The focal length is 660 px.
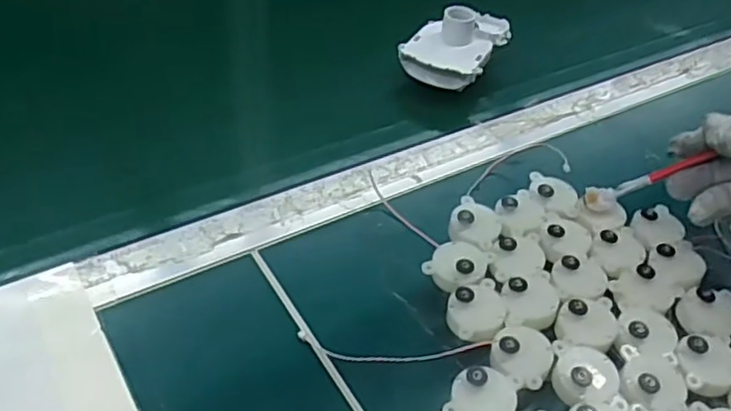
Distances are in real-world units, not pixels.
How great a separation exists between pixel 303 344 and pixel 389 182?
14.9 centimetres

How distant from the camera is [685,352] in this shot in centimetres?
35.2

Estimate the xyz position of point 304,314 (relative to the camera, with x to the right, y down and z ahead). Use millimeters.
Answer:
(-36, 64, 387)

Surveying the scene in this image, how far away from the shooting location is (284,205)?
0.449m

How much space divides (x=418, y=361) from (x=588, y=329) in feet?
0.312

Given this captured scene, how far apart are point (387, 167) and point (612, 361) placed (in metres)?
0.210

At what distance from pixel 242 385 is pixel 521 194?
21.5 cm

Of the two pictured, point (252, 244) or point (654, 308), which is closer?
point (654, 308)

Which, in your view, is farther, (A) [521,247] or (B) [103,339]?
(A) [521,247]

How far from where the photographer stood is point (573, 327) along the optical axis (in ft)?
1.192

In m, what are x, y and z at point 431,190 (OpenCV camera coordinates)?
(0.048, -0.011, 0.478)

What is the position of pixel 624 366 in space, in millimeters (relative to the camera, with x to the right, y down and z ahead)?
(135, 84, 345)

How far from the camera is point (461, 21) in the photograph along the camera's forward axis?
554 millimetres

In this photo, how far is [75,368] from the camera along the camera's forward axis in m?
0.348

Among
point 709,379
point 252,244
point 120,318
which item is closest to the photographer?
point 709,379

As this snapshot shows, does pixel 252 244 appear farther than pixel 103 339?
Yes

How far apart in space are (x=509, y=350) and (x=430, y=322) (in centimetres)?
5.6

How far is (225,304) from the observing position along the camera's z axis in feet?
1.279

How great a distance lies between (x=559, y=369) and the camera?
344 mm

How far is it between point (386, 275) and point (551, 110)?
237 mm

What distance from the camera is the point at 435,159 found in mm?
495

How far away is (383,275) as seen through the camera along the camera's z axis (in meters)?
0.413

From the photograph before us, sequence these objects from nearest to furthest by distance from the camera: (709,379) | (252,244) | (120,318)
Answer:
1. (709,379)
2. (120,318)
3. (252,244)
